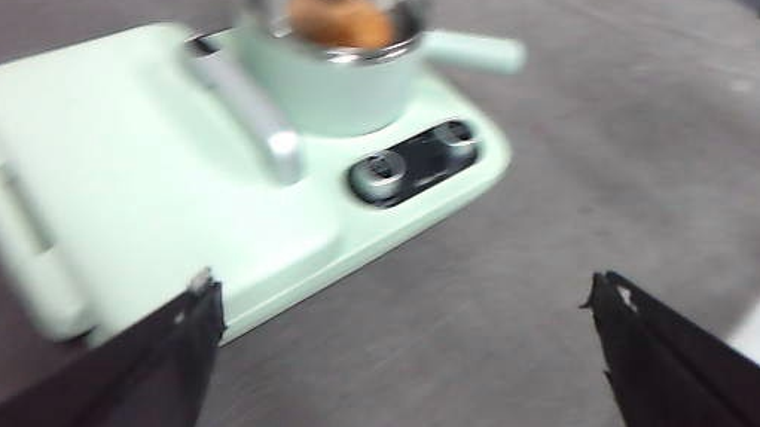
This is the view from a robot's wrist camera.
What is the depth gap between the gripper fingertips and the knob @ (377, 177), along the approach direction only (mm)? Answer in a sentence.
I'd say 356mm.
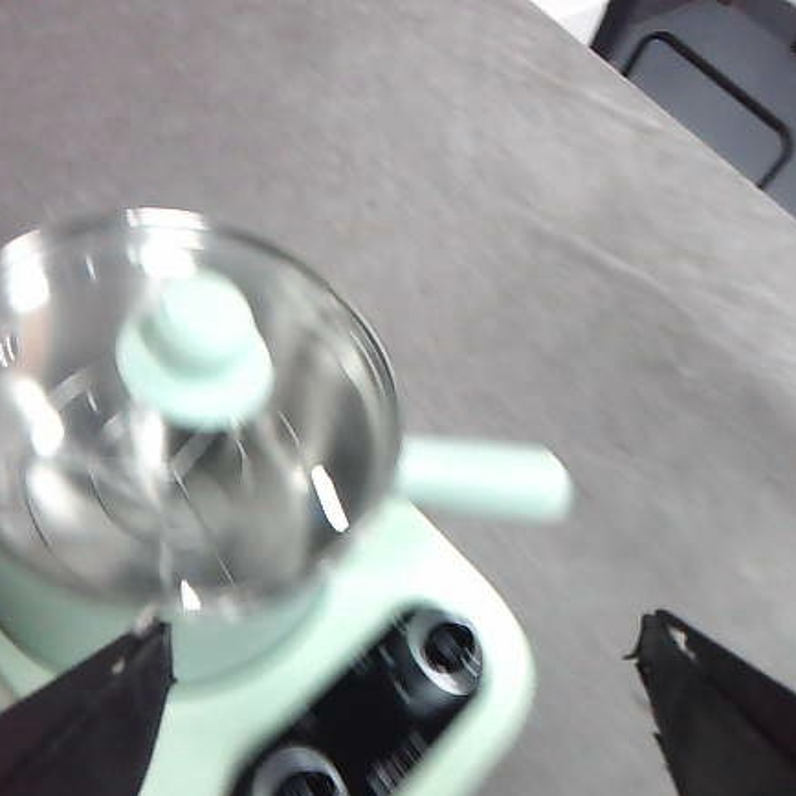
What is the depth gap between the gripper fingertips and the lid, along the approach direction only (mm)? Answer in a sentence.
I'd say 148mm.
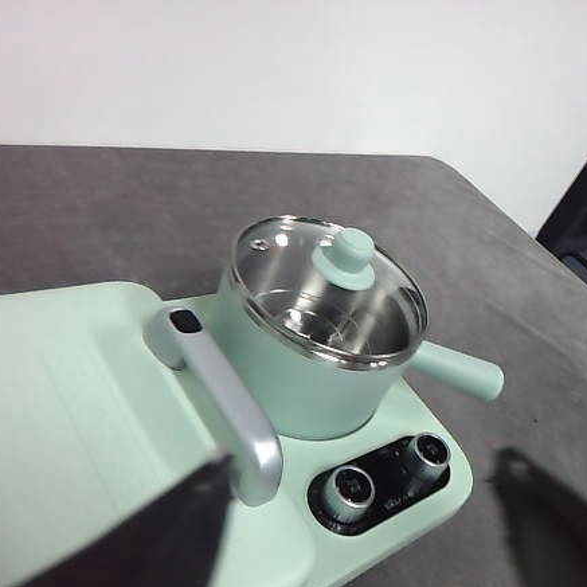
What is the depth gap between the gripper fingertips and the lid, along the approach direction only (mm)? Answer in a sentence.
I'd say 313mm.
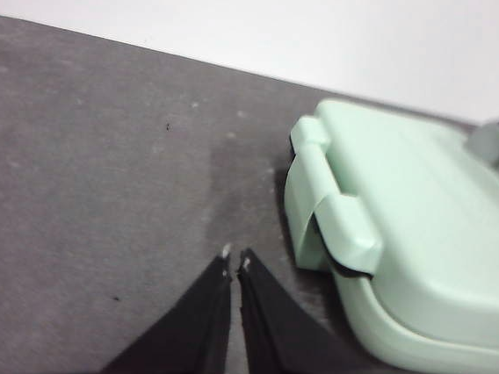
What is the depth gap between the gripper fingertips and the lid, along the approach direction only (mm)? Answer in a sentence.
I'd say 127mm.
